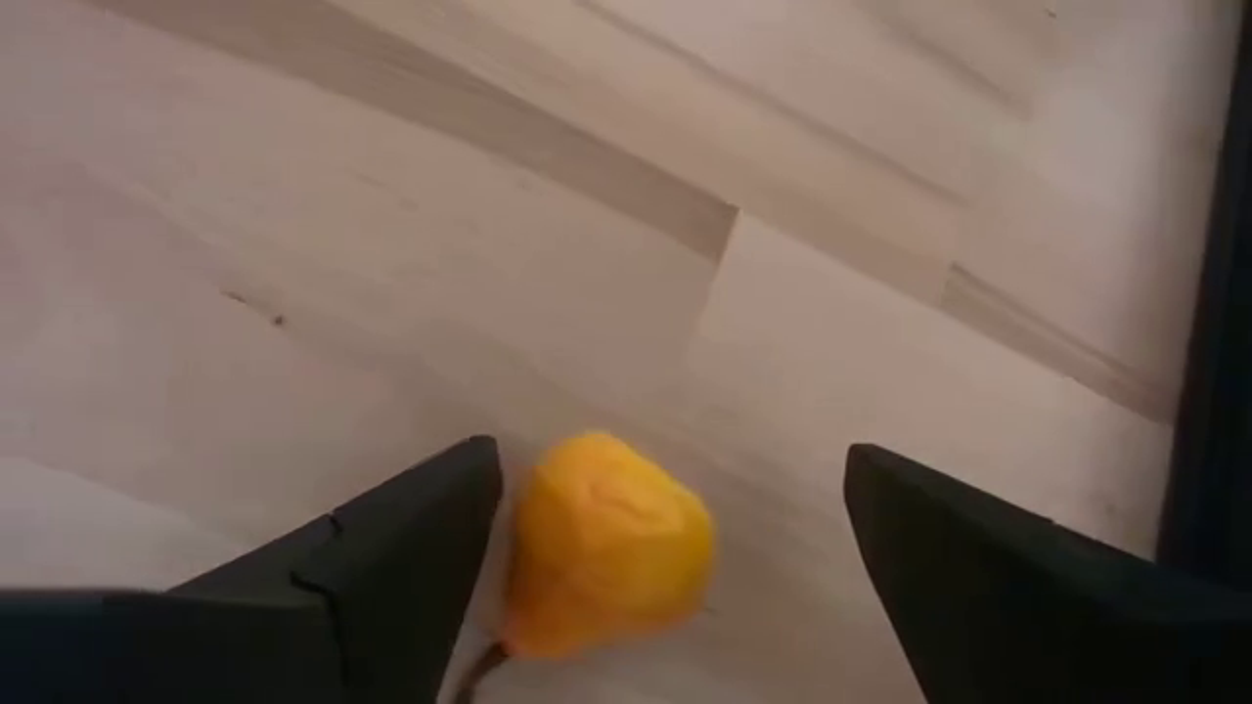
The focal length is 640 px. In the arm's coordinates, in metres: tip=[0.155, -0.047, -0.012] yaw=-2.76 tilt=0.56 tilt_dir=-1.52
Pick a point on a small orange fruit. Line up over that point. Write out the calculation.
Small orange fruit: at (595, 538)
Spot straight below the gripper: (671, 463)
Offset right in the picture ≈ -0.018 m
Offset up in the picture ≈ -0.010 m
Picture right, in the arm's axes = (cos(yaw), sin(yaw)) = (cos(-2.76), sin(-2.76)) = (-0.928, -0.372)
Picture up, in the arm's axes = (-sin(yaw), cos(yaw)) = (0.372, -0.928)
Move = offset right × picture right + offset up × picture up = -0.018 × (-0.928, -0.372) + (-0.010) × (0.372, -0.928) = (0.013, 0.016) m
New position = tip + move = (0.155, -0.047) + (0.013, 0.016) = (0.168, -0.031) m
Distance to move = √(0.013² + 0.016²) = 0.021 m
Lined up before moving (within 0.02 m)? 0.021 ≥ 0.02, so no
